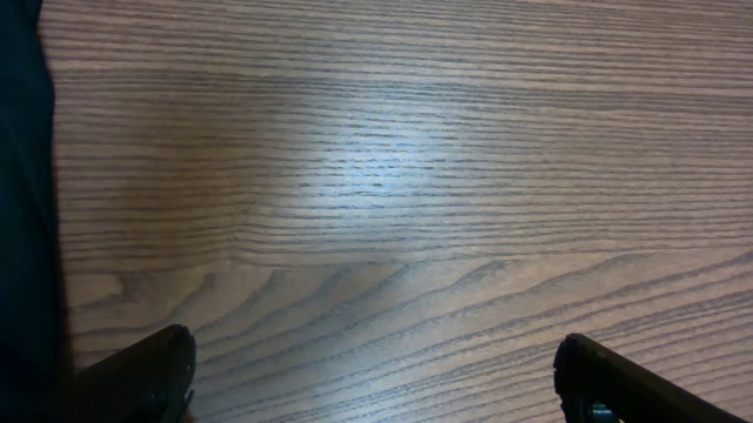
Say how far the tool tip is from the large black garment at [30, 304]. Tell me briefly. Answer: I'd put it at 14.8 cm.
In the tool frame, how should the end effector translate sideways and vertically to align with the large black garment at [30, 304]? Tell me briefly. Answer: The gripper should go 13.8 cm left and 2.7 cm down.
